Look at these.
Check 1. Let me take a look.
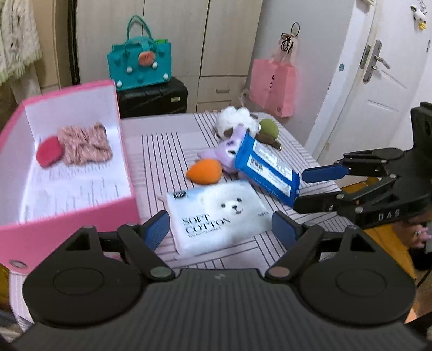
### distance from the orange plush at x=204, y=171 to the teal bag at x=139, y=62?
733 millimetres

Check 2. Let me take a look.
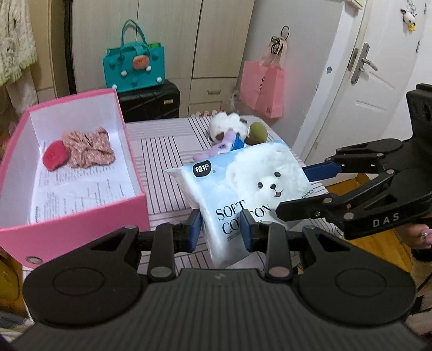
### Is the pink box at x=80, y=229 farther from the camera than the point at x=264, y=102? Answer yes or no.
no

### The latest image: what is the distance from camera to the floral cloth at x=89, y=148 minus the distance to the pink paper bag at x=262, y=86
-697 millimetres

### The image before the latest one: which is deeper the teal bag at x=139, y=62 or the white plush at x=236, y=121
the teal bag

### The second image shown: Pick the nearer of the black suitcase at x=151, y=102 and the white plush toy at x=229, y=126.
the white plush toy

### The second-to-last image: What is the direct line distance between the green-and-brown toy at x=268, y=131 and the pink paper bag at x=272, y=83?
668 millimetres

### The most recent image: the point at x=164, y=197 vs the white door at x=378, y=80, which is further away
the white door at x=378, y=80

